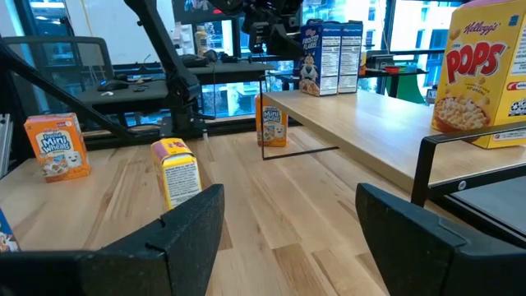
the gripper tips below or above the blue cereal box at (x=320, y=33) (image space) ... below
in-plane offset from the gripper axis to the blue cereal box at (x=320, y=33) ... 0.076 meters to the right and 0.079 meters up
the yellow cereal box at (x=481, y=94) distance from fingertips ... 0.230 meters
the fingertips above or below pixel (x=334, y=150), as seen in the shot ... below
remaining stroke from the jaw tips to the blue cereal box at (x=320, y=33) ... 0.387 meters
